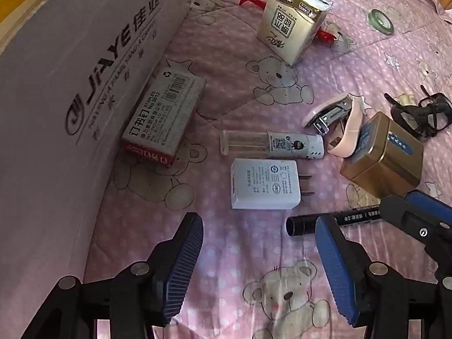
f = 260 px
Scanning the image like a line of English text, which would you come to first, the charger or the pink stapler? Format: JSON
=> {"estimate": "the charger"}
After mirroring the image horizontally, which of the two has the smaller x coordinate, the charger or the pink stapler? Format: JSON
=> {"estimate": "the pink stapler"}
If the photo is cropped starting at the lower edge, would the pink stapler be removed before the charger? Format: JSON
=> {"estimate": "no"}
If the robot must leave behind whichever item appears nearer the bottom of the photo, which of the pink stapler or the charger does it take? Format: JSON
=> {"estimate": "the pink stapler"}
